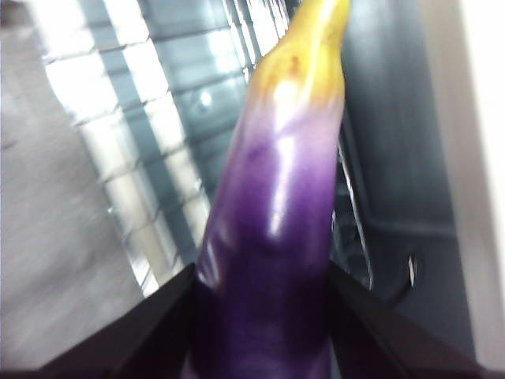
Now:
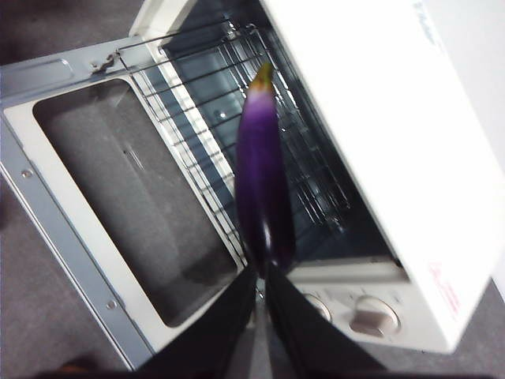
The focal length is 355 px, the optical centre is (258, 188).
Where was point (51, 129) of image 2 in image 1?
out of view
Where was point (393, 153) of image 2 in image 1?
out of view
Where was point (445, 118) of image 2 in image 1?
out of view
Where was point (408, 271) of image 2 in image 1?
out of view
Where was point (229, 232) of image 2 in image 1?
hidden
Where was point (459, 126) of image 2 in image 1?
out of view
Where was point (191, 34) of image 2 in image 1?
out of view
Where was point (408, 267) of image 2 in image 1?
out of view
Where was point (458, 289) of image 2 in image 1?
out of view
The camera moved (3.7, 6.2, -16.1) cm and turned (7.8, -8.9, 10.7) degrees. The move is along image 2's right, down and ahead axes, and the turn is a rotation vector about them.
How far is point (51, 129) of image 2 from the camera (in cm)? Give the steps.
Match in image 1: out of view, so can't triangulate
Depth by eye ≈ 32.5 cm
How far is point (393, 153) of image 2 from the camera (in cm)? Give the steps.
Match in image 1: out of view, so can't triangulate
Depth by eye ≈ 26.2 cm
